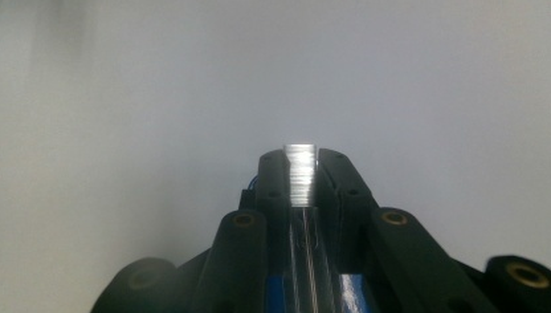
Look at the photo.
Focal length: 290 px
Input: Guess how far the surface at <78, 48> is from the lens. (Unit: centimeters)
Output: 21.0 centimeters
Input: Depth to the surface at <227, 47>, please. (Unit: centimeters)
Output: 20.3 centimeters
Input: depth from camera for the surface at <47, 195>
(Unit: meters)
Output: 0.171 meters
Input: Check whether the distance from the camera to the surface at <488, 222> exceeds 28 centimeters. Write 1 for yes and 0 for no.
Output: 0
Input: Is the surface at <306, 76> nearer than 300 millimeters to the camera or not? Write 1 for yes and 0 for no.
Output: 1
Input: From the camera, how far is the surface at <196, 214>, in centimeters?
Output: 16.2 centimeters
